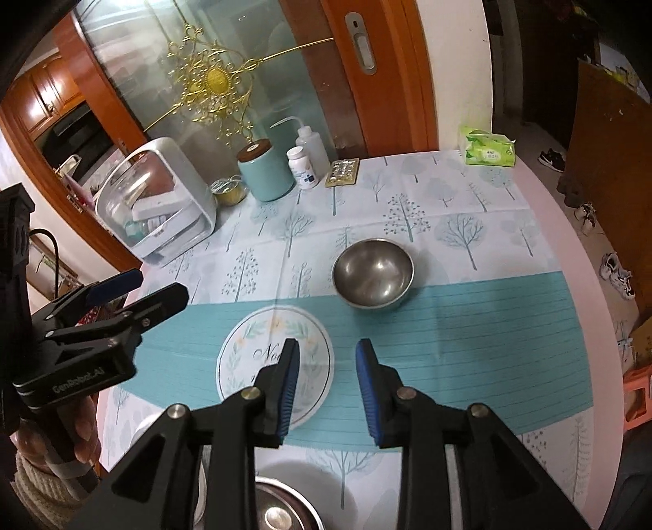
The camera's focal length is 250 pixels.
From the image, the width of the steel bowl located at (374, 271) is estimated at 10.9cm.
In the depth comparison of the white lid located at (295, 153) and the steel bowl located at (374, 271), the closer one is the steel bowl.
